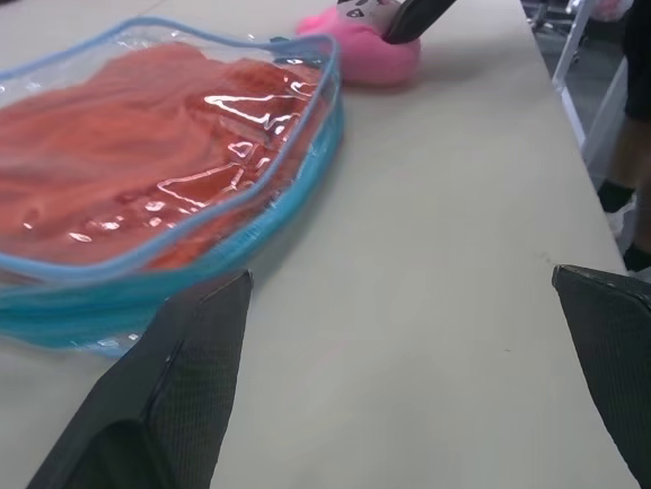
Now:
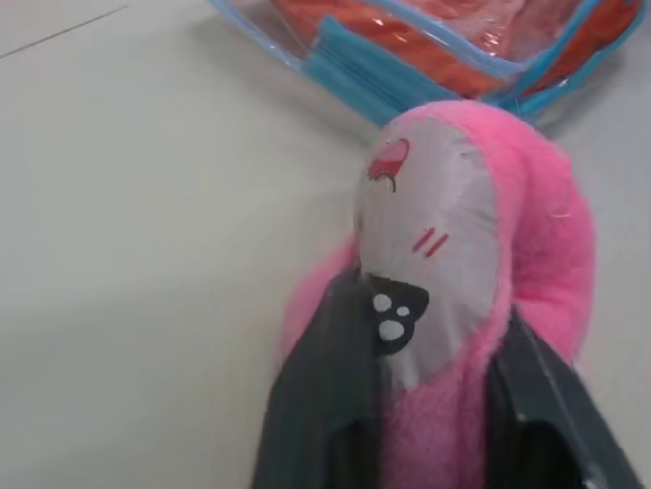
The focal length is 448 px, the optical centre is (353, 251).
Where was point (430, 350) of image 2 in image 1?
out of view
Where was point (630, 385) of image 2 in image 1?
out of view
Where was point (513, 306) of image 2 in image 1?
out of view
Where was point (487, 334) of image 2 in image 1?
out of view
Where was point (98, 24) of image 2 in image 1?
out of view
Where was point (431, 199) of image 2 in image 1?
out of view
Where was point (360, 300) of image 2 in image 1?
on the gripper
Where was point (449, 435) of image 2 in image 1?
out of view
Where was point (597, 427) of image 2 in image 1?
on the gripper
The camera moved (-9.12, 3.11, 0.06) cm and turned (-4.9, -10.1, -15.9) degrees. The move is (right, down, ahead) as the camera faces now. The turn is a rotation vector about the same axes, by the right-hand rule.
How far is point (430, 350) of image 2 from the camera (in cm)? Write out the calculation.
Same point in image 1: out of view, so can't triangulate
Estimated depth ≈ 6.1 cm
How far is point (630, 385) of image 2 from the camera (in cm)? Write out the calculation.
Same point in image 1: out of view, so can't triangulate
Estimated depth ≈ 11.6 cm
